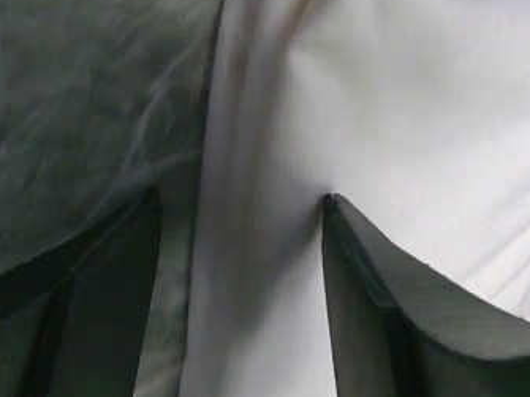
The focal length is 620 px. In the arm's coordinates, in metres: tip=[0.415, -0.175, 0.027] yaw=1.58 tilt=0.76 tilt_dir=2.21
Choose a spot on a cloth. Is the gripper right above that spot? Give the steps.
Cloth: at (459, 48)
Where the gripper would land: (237, 205)
Error right in the image ≈ 0.038 m
Error up in the image ≈ 0.040 m
Image right, in the arm's axes = (cos(yaw), sin(yaw)) = (cos(1.58), sin(1.58)) = (-0.009, 1.000)
Image up, in the arm's axes = (-sin(yaw), cos(yaw)) = (-1.000, -0.009)
Move = error right * image right + error up * image up = 0.038 * (-0.009, 1.000) + 0.040 * (-1.000, -0.009) = (-0.040, 0.038) m
New position = tip + move = (0.415, -0.175) + (-0.040, 0.038) = (0.375, -0.137) m
Length of the move = sqrt((-0.040)^2 + 0.038^2) = 0.055 m
Lined up (within 0.02 m)? 0.055 >= 0.02, so no
